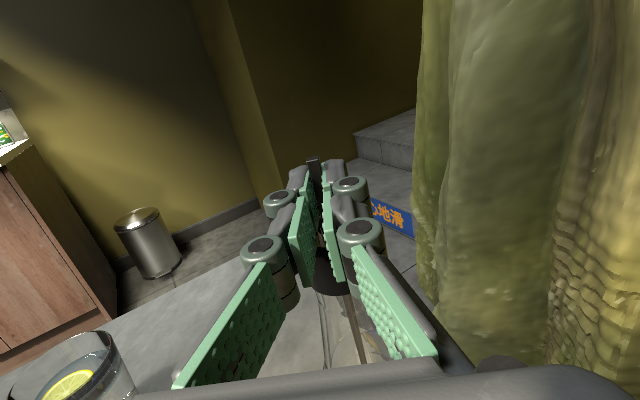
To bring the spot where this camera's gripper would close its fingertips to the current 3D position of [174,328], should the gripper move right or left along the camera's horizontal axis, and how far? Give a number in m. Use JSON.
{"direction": "left", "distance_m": 0.192}

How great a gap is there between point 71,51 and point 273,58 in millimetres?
1057

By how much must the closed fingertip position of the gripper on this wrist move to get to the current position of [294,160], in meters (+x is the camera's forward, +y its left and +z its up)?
(1.674, 0.143, 0.220)

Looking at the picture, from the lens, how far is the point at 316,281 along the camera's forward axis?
0.18m

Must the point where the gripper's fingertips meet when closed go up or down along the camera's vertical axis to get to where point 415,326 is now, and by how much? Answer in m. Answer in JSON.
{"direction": "down", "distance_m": 0.029}

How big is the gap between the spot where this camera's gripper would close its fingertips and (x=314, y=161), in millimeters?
19

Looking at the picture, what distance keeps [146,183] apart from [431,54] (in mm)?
1869

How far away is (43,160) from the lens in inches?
68.79

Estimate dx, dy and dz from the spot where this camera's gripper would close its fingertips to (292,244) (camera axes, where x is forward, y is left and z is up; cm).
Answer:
(-5.2, 1.0, -1.8)

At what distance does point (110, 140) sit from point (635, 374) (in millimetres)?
2258

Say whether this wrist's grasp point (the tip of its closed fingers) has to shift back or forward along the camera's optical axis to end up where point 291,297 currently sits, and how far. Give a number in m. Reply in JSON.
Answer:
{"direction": "back", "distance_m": 0.053}

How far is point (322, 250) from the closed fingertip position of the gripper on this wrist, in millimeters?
28

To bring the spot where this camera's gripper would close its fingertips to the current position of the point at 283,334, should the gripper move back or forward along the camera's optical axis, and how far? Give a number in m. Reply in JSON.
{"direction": "forward", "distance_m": 0.213}

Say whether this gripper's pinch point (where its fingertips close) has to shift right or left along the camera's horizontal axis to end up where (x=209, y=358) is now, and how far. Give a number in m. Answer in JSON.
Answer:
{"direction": "left", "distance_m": 0.027}

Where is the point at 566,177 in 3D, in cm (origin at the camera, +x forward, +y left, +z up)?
(51.9, -38.9, 3.6)

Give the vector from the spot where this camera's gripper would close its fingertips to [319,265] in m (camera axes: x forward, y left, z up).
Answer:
(0.003, 0.001, -0.036)

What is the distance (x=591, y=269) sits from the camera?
1.582 feet

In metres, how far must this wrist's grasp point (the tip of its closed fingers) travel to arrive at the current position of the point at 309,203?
0.02

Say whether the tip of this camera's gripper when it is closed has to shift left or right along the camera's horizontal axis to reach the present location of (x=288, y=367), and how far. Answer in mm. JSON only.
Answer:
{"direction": "left", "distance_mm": 33}

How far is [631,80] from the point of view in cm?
36.8
